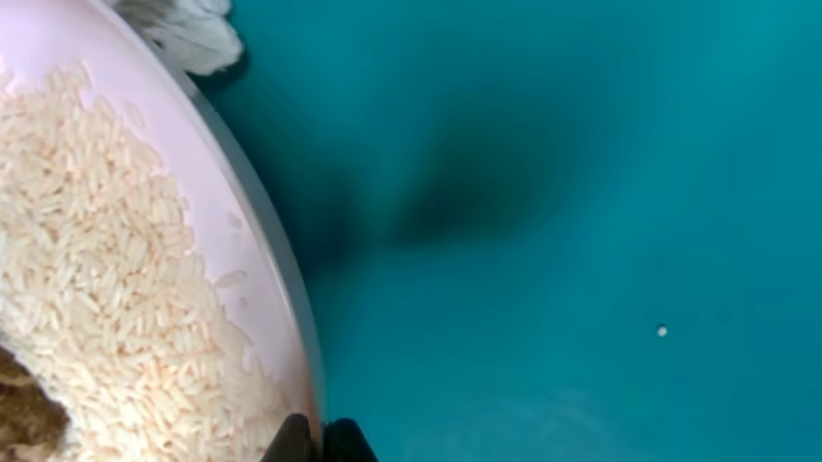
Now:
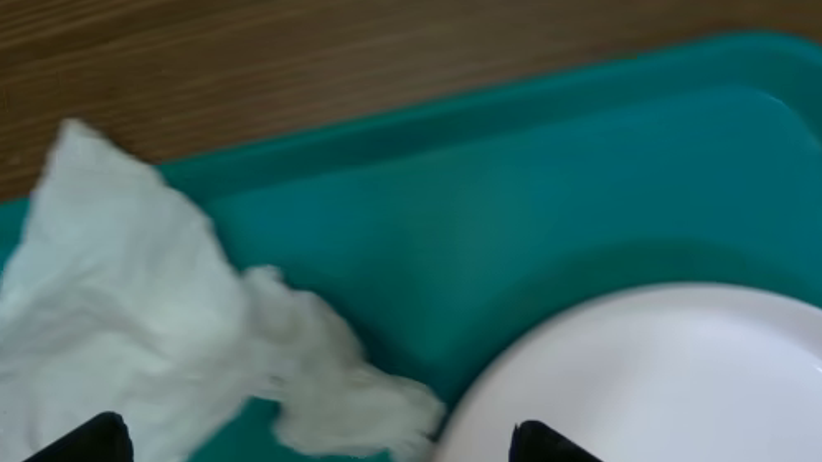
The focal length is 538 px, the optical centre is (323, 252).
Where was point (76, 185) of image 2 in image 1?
out of view
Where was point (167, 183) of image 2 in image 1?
out of view
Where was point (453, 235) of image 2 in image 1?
out of view
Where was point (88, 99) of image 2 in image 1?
out of view
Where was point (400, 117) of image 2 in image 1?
out of view
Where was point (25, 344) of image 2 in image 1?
out of view
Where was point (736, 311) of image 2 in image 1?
out of view
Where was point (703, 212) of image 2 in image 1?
out of view
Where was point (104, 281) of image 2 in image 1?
out of view
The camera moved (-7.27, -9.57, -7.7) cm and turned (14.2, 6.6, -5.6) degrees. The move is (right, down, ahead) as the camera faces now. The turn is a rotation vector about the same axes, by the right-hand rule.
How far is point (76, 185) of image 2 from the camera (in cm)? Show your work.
Match in image 1: out of view, so can't triangulate
Estimated depth ≈ 21.8 cm
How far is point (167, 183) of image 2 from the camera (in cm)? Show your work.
Match in image 1: out of view, so can't triangulate
Estimated depth ≈ 22.0 cm
